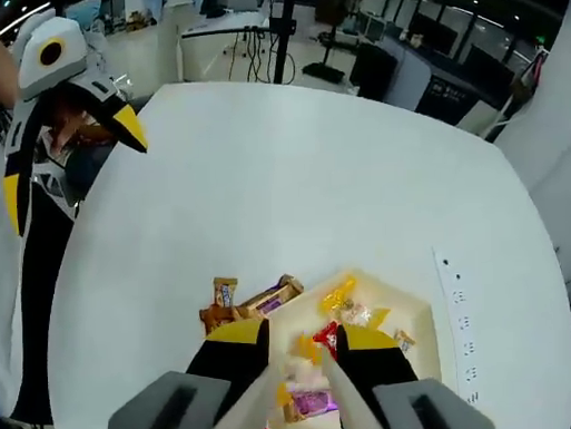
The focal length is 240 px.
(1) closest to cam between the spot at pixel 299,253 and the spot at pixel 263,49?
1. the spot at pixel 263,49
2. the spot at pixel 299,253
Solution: 2. the spot at pixel 299,253
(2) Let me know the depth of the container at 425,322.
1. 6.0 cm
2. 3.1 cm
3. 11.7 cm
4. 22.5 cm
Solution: 4. 22.5 cm
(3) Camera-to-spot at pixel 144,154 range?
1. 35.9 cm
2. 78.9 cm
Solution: 1. 35.9 cm
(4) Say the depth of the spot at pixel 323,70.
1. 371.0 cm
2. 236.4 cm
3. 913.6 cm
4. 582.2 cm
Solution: 2. 236.4 cm
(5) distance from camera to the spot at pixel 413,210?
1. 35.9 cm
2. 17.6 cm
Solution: 1. 35.9 cm
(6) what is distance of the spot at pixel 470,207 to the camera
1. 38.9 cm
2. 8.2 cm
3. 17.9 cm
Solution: 1. 38.9 cm
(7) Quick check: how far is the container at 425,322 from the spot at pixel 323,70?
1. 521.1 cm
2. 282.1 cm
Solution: 2. 282.1 cm
